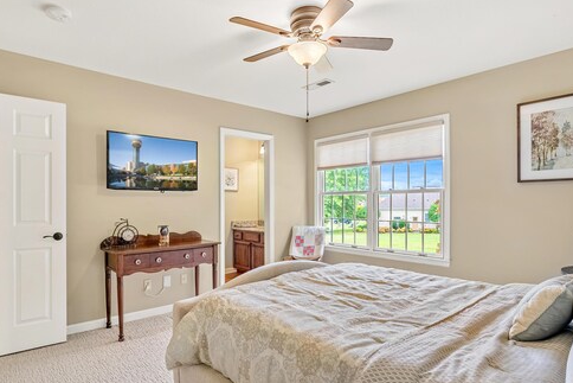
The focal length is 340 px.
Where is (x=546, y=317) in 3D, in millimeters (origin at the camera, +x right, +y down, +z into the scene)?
(953, 463, 1270)

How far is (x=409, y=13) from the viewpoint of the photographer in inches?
97.5

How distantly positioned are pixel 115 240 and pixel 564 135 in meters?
4.27

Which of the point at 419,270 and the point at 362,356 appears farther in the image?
the point at 419,270

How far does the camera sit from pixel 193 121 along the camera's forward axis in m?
4.14

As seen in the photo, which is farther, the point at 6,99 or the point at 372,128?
the point at 372,128

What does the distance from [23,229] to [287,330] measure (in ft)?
8.62

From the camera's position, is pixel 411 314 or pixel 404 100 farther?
pixel 404 100

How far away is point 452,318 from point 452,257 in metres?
2.49

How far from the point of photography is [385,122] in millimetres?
4424

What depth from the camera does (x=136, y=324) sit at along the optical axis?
3.47 m

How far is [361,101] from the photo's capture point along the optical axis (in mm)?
4576

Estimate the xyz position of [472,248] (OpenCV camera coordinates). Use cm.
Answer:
(194, 60, 362)

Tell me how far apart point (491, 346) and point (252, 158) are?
5750 millimetres

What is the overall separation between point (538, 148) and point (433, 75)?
1202mm

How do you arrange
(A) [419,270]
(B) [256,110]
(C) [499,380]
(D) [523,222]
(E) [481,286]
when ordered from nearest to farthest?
(C) [499,380], (E) [481,286], (D) [523,222], (A) [419,270], (B) [256,110]

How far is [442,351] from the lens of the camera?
1175 millimetres

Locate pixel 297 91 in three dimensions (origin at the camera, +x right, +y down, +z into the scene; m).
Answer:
(0.13, -1.18, 4.15)

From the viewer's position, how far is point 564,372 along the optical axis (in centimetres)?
100

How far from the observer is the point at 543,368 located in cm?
103

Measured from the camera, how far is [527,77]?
329 cm

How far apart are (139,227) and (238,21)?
2517 mm

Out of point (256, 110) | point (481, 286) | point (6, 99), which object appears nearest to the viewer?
point (481, 286)
